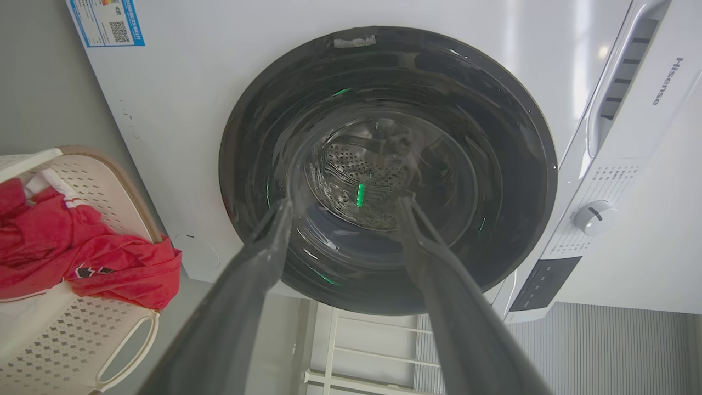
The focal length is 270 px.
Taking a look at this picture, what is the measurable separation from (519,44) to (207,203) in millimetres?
552

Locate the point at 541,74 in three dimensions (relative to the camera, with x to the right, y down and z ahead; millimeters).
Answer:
(225, -135, 310)

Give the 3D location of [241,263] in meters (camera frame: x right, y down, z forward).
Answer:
(-0.032, 0.022, 0.078)

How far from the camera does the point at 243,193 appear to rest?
43.9cm

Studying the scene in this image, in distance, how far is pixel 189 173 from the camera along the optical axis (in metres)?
0.487

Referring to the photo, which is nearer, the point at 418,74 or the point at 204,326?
the point at 204,326

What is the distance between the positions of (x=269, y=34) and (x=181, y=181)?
32.7 cm

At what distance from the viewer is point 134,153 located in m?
0.491

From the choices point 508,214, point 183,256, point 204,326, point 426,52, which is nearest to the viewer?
point 204,326

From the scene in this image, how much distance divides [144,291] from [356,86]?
45.2 cm

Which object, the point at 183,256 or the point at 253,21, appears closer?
the point at 253,21

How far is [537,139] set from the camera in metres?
0.317

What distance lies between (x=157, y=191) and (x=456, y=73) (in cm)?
57.3

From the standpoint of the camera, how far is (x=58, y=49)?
14.77 inches

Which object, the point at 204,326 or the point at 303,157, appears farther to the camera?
the point at 303,157

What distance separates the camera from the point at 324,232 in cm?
51.1

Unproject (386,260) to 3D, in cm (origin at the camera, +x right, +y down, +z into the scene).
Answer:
(6.8, 13.7, 51.2)

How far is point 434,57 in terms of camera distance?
0.947ft

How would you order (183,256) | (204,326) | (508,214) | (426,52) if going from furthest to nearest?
(183,256) > (508,214) > (426,52) > (204,326)

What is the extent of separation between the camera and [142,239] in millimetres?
406

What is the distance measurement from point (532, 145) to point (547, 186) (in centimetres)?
6.4

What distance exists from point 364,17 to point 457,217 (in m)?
0.321

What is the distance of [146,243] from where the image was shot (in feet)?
1.334
